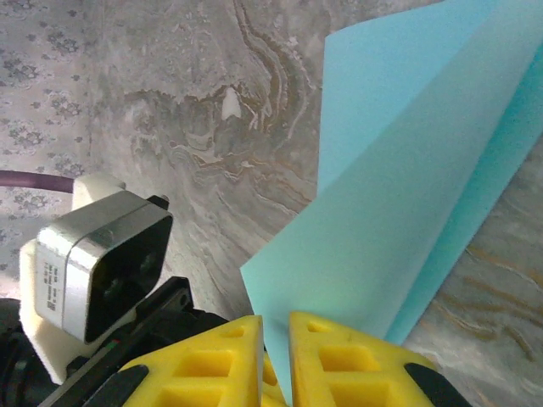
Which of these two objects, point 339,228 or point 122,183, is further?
point 122,183

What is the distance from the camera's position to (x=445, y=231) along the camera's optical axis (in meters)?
0.09

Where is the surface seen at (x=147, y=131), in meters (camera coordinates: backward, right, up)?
(-0.318, -0.121, 0.070)

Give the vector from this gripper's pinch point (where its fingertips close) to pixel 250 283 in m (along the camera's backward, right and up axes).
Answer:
(-0.010, -0.008, 0.011)

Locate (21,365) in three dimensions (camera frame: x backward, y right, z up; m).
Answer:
(-0.152, -0.116, -0.075)

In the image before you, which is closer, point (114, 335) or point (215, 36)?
point (114, 335)

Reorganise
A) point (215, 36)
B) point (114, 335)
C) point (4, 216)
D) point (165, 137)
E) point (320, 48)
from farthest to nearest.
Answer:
1. point (4, 216)
2. point (165, 137)
3. point (215, 36)
4. point (114, 335)
5. point (320, 48)

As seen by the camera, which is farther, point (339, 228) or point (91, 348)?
point (91, 348)

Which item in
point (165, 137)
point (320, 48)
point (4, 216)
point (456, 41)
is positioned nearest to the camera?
point (456, 41)

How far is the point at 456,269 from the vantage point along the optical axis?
9.3cm

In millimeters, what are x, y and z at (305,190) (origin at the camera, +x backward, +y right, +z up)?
(-141, 14, 6)

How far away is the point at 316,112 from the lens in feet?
0.44

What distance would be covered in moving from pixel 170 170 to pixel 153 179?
0.152 ft

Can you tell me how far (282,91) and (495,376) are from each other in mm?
128

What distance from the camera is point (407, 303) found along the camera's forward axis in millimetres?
101

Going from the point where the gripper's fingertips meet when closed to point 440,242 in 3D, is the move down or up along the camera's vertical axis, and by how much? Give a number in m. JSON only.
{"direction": "up", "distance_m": 0.025}

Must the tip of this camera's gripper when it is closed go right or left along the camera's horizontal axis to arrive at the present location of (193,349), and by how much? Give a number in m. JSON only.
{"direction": "left", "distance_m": 0.018}

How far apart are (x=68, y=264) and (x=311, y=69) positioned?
4.39 inches

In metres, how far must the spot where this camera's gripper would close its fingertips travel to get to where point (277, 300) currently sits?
0.008

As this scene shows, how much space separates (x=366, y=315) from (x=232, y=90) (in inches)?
5.57

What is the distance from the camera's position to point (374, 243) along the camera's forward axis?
9.2 cm

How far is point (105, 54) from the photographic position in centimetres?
44.8

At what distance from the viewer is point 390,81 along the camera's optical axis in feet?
0.34

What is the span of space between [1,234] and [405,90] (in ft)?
2.31

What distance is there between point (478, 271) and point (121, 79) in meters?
0.41

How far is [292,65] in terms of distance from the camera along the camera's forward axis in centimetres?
14.3

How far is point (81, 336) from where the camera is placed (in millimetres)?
109
